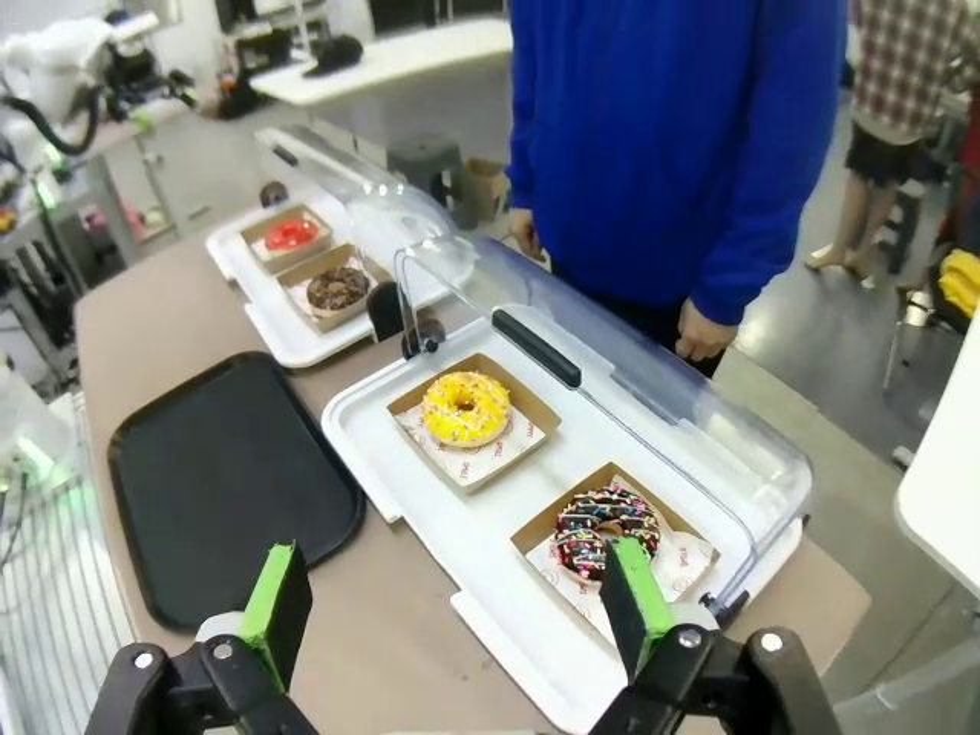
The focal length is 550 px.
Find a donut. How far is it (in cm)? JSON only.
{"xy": [467, 405], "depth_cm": 59.3}
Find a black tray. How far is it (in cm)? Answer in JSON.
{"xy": [225, 470], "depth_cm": 58.7}
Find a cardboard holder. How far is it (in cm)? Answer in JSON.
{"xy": [525, 401], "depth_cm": 60.0}
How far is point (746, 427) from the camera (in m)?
0.40
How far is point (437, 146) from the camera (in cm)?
219.1
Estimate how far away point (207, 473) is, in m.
0.58
